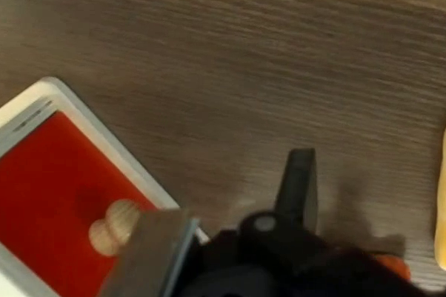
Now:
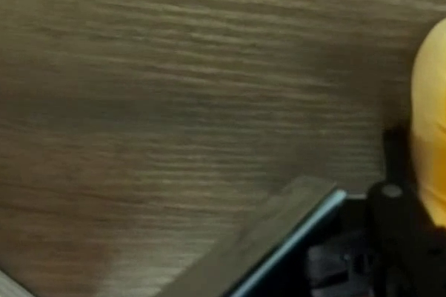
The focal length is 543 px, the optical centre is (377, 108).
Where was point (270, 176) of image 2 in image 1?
[339, 183]
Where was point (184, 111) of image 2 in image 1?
[298, 143]
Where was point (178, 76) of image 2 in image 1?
[298, 125]
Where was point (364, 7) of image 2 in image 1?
[406, 102]
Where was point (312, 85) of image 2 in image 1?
[370, 138]
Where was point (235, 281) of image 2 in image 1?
on the gripper
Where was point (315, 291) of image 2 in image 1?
on the gripper
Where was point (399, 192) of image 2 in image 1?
on the gripper
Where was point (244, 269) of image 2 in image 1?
on the gripper
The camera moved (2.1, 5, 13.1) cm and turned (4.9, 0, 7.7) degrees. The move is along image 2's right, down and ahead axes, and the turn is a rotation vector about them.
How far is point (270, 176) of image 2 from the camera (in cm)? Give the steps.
Same point in image 1: (339, 183)
Lens distortion: small
With the camera's turn undone = (339, 183) rotated by (-4.9, 0, -7.7) degrees = (352, 235)
Disparity in x = 352 - 270 = 82 px
Pixels from centre = 352 - 377 = -25 px
Depth = (focal length * move right - pixels from centre * move ahead) / disparity = (543 * 2.1 - (-25) * 13.1) / 82 = (1140.3 - (-327.5)) / 82 = 1467.8 / 82 = 17.9 cm
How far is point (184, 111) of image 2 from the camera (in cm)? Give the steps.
Same point in image 1: (298, 143)
Lens distortion: small
With the camera's turn undone = (298, 143) rotated by (-4.9, 0, -7.7) degrees = (306, 200)
Disparity in x = 306 - 184 = 122 px
Pixels from centre = 306 - 377 = -71 px
Depth = (focal length * move right - pixels from centre * move ahead) / disparity = (543 * 2.1 - (-71) * 13.1) / 122 = (1140.3 - (-930.1)) / 122 = 2070.4 / 122 = 17.0 cm
